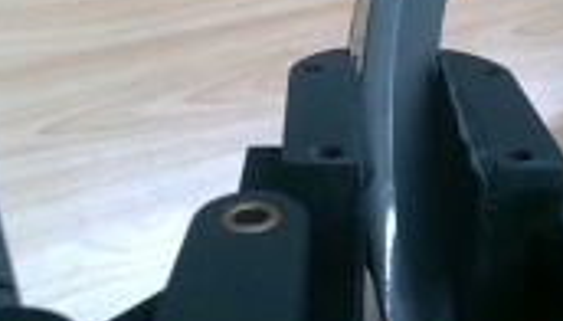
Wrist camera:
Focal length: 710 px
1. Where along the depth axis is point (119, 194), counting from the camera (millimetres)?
approx. 366 millimetres
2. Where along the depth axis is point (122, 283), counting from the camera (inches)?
approx. 13.8 inches
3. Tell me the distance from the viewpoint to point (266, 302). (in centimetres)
approx. 6.4 centimetres
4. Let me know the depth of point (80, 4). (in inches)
approx. 15.9 inches
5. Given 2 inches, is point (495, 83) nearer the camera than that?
no
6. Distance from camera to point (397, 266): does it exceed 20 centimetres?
no
